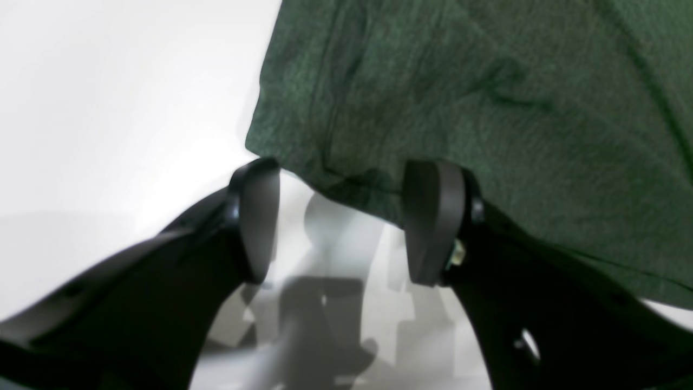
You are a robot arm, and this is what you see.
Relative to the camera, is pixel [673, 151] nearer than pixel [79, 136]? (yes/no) no
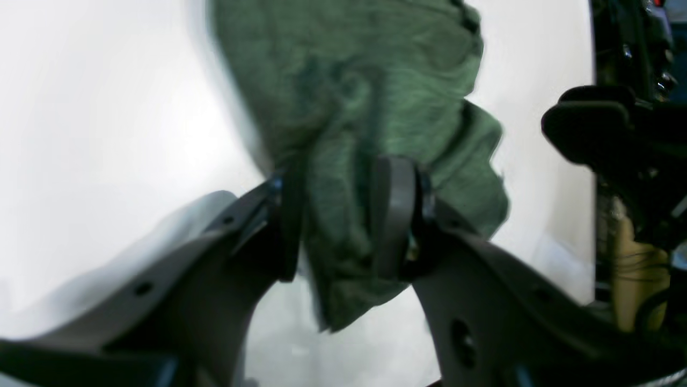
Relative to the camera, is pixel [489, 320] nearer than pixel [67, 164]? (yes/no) yes
